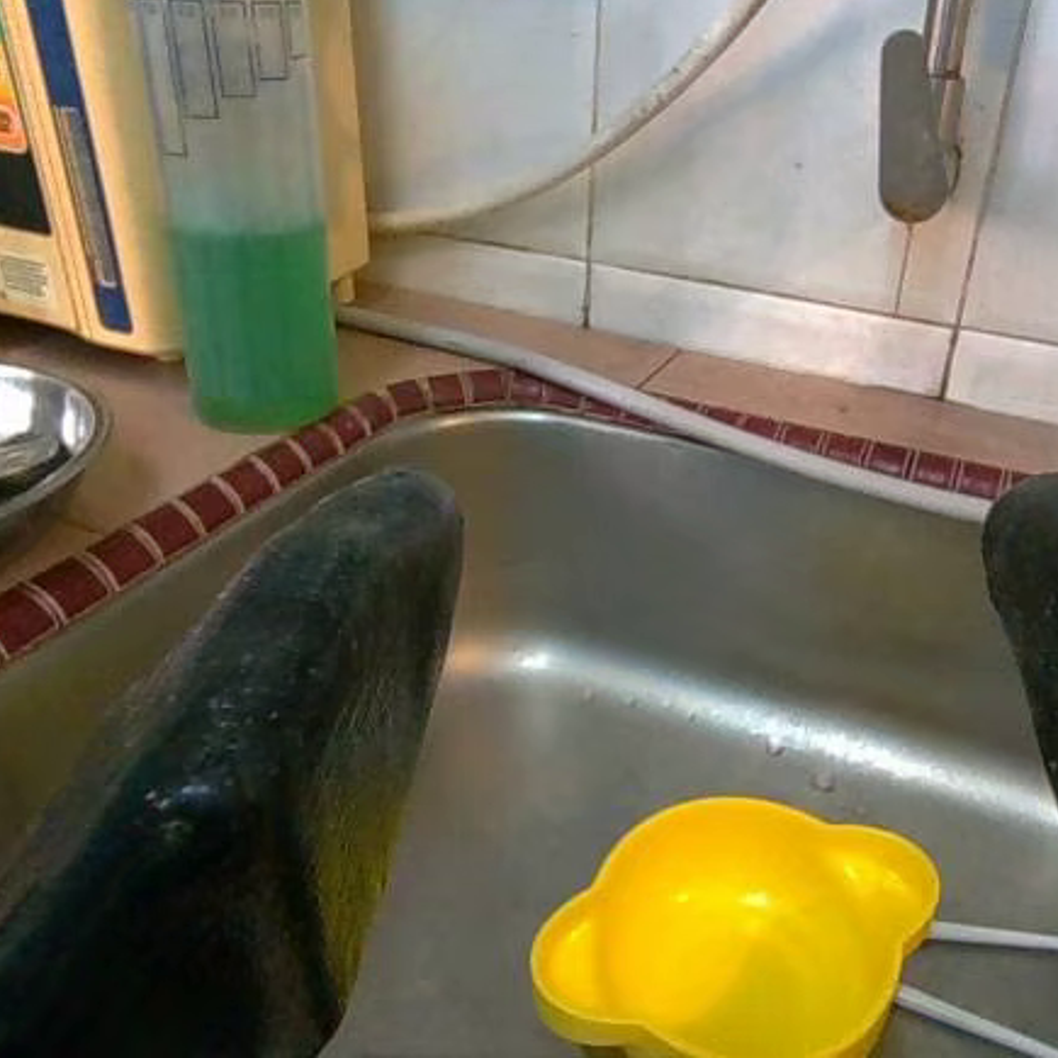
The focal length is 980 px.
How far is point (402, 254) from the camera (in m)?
0.55
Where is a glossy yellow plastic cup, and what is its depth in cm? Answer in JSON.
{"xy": [738, 923], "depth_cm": 37.0}
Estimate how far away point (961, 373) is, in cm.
46.5
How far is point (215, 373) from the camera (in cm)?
38.4
